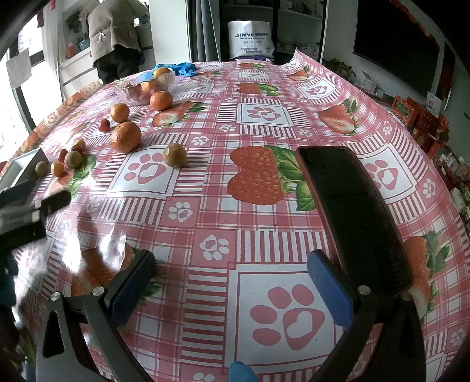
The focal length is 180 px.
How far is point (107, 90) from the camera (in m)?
0.442
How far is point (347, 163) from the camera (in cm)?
15.5
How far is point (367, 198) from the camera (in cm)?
13.0
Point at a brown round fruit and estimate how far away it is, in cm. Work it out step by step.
Location: (174, 155)
Endpoints: (175, 142), (175, 168)
Size in the image = 168 - 142 = 26 px
Real size ≈ 2.4 cm
Distance from the camera = focal length × real size / size in the image = 180 × 2.4 / 26 = 16.6 cm
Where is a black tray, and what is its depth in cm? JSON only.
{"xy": [356, 214], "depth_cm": 12.2}
